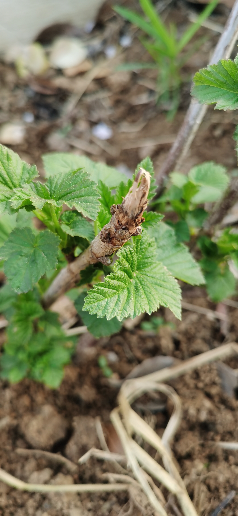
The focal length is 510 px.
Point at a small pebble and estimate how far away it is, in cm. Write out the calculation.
Location: (67, 52)
Endpoints: (49, 58), (85, 47)
Apparent span = √((85 − 49)² + (58 − 47)²) = 38 px
Actual span ≈ 3.4 cm
Depth = focal length × actual span ÷ apparent span = 510 × 3.4 ÷ 38 = 45.6 cm
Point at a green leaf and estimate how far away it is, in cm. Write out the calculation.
Location: (134, 285)
Endpoints: (83, 309), (165, 269)
Apparent span = √((165 − 83)² + (309 − 269)²) = 91 px
Actual span ≈ 3.9 cm
Depth = focal length × actual span ÷ apparent span = 510 × 3.9 ÷ 91 = 21.9 cm
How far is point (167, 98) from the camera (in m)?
0.45
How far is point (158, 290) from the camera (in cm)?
21.5
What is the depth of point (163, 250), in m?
0.25
